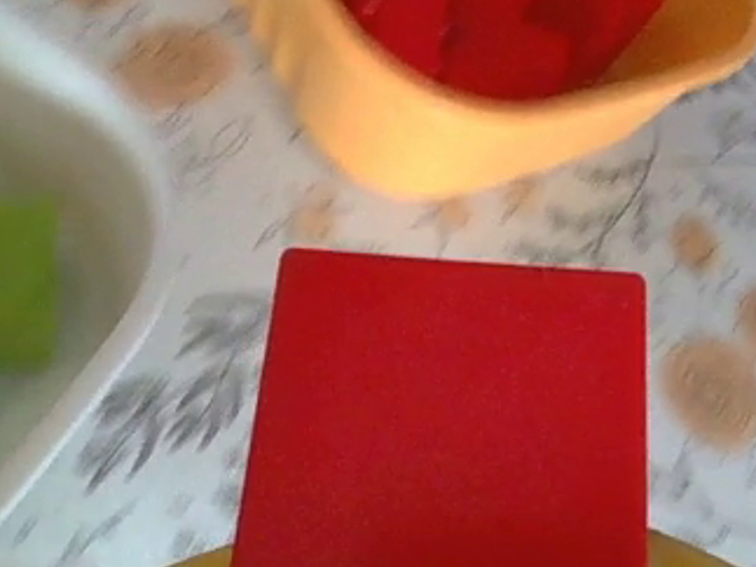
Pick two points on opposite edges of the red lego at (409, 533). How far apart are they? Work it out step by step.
Physical span ≈ 3.0 cm
Endpoints: (240, 525), (645, 545)
Span in pixels = sqrt((645 - 240)^2 + (545 - 525)^2) = 405 px
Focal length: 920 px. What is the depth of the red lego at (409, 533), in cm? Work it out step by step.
Depth = focal length * physical span / span in pixels = 920 * 3.0 / 405 = 6.8 cm
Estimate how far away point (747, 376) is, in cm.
30.7
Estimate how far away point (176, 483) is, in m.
0.230
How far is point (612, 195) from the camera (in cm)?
32.3
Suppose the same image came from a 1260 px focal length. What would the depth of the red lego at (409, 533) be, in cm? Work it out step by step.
Depth = focal length * physical span / span in pixels = 1260 * 3.0 / 405 = 9.3 cm
